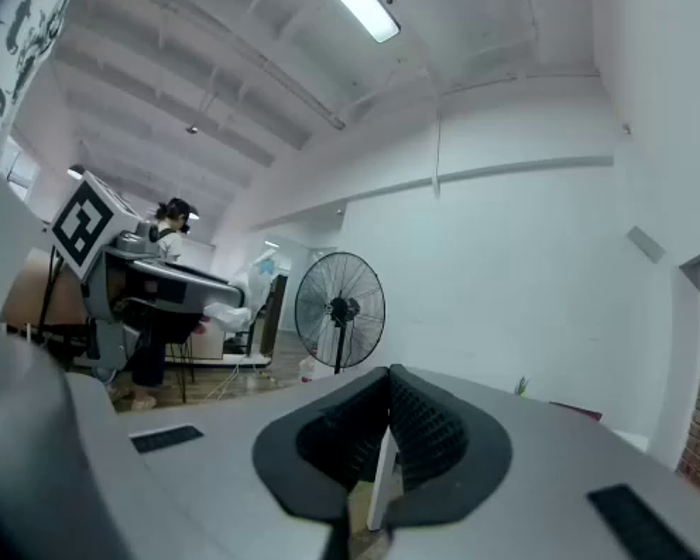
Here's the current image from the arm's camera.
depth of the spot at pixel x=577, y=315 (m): 0.8
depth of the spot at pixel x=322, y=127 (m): 3.7
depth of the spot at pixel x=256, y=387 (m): 2.5
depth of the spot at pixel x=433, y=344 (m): 1.4
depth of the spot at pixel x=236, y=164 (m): 5.3
